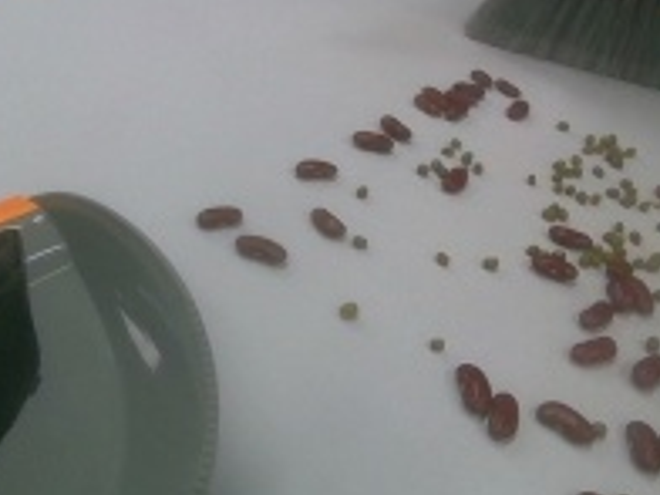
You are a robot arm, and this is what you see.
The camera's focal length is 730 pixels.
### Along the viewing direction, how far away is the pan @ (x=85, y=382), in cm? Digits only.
19.3

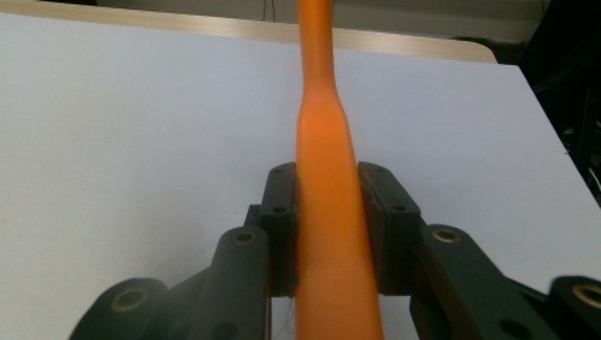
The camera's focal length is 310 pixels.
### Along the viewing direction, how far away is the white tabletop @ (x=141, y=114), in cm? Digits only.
24.5

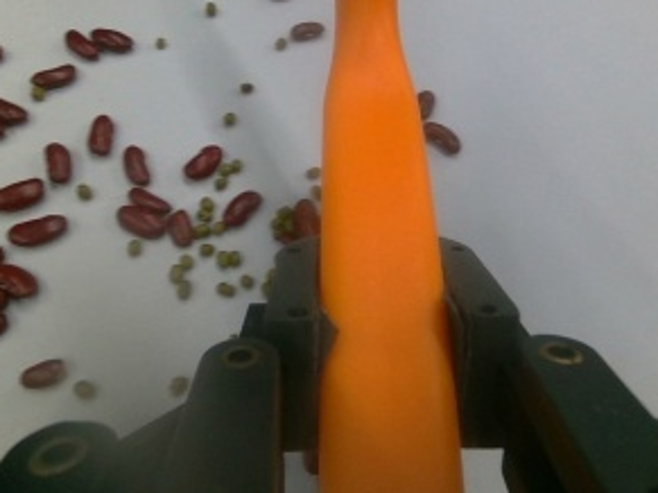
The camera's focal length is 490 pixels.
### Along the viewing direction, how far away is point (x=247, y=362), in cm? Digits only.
6.9

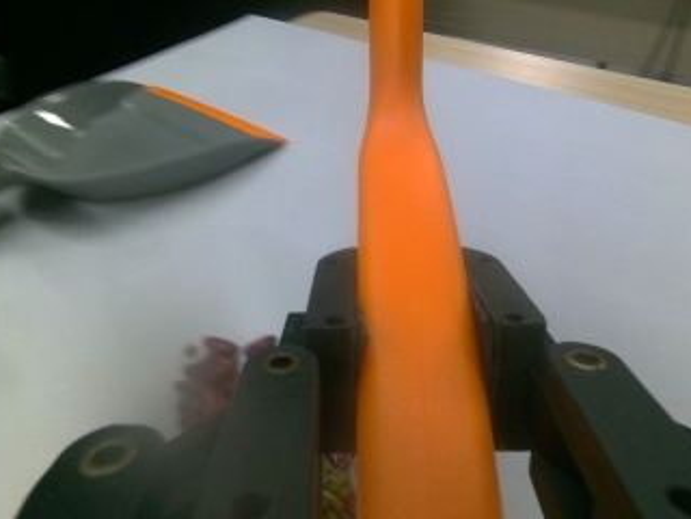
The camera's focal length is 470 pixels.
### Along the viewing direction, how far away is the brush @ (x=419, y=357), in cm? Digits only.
7.7

